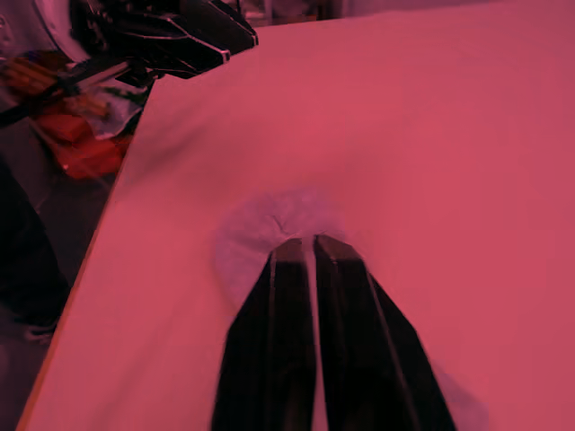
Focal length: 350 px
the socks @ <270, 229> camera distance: 0.21 meters
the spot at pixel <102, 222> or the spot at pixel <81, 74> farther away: the spot at pixel <102, 222>
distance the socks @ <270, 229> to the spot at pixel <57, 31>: 0.17 meters
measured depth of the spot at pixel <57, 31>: 0.20 meters
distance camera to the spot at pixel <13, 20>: 0.20 meters
